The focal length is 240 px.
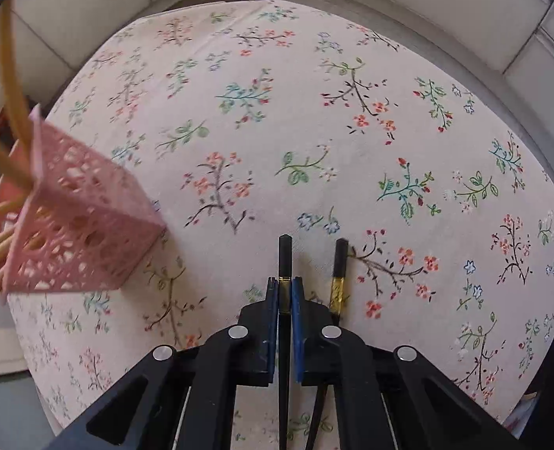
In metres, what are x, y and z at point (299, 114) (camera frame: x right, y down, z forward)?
(0.015, -0.075, 0.152)

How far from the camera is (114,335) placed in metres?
0.144

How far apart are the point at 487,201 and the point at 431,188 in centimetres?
5.1

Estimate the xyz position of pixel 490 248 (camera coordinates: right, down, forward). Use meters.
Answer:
(0.146, 0.016, 0.117)

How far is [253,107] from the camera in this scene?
0.519ft

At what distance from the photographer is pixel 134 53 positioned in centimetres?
19.5

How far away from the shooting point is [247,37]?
0.176m

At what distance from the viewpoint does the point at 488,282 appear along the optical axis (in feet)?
0.373

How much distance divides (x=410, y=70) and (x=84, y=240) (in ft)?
0.831

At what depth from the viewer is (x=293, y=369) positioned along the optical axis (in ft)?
0.409

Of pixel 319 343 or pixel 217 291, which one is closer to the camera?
pixel 319 343

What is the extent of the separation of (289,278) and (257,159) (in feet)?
0.251

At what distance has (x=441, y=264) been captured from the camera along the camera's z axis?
122 mm

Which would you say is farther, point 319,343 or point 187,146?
point 187,146

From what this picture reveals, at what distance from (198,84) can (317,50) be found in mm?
103

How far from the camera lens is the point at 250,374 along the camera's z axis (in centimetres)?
6.5

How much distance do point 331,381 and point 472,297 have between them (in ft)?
0.397

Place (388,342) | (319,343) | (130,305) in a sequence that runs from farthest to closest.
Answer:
(130,305), (388,342), (319,343)

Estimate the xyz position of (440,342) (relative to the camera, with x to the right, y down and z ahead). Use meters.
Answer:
(0.102, 0.074, 0.113)

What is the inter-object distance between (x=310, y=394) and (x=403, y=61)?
0.850ft

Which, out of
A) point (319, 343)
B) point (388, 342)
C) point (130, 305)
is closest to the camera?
point (319, 343)

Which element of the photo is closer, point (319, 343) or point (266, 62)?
point (319, 343)

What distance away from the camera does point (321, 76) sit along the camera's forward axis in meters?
0.156
